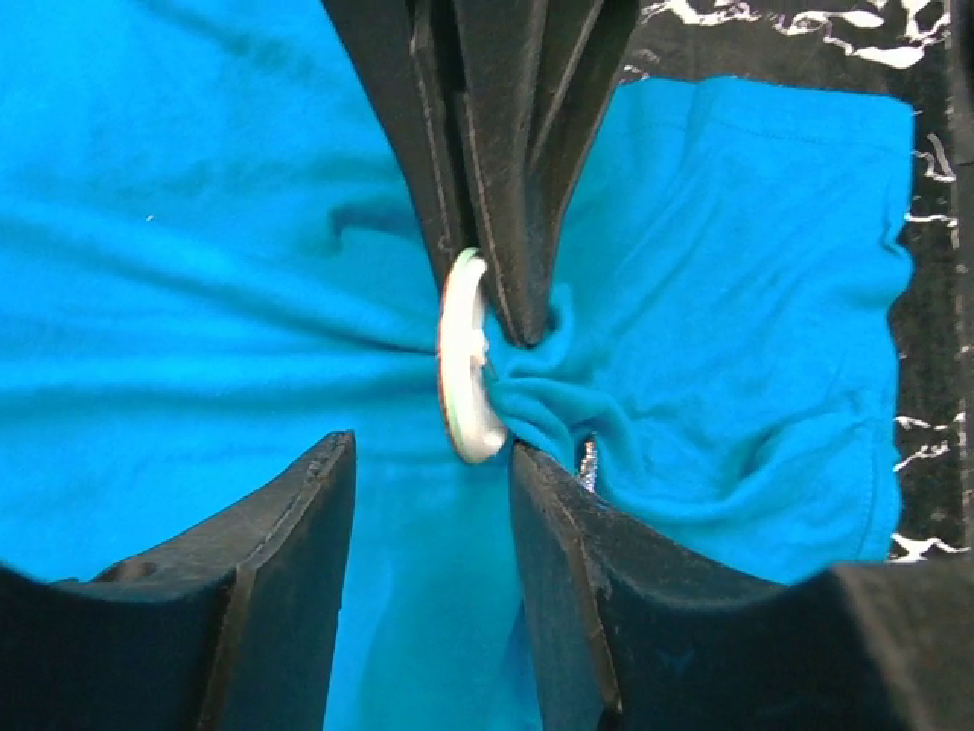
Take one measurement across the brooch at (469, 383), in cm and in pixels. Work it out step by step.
Real size ≈ 3.9 cm
Endpoints: (454, 261), (479, 463)
Apparent size = √((479 − 454)² + (463 − 261)²) = 204 px
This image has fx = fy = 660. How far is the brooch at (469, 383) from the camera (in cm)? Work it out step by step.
Distance = focal length × real size / apparent size = 660 × 3.9 / 204 = 12.6 cm
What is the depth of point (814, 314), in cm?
23.1
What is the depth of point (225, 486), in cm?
21.6
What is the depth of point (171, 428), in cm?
21.9
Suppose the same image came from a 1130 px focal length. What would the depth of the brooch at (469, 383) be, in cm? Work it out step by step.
Distance = focal length × real size / apparent size = 1130 × 3.9 / 204 = 21.6 cm
